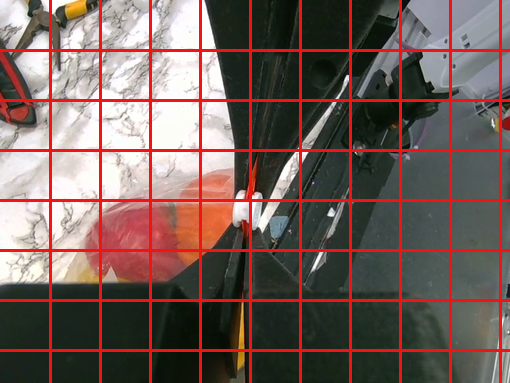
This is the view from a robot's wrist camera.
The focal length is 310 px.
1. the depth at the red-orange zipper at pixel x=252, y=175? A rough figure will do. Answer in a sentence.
It's 13 cm away.
